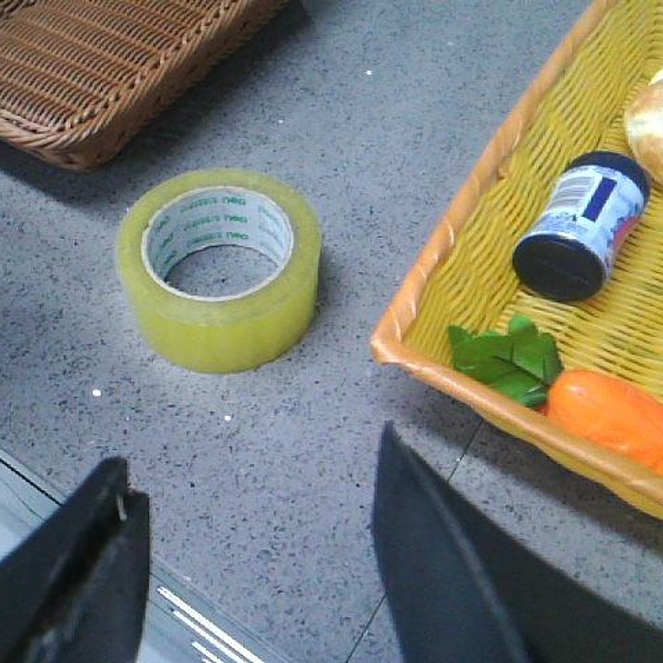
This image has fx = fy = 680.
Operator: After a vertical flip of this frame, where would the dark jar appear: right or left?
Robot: right
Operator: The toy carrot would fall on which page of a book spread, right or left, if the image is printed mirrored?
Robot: left
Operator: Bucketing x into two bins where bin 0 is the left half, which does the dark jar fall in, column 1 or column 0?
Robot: column 1
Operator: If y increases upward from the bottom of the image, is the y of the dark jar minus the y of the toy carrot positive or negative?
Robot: positive
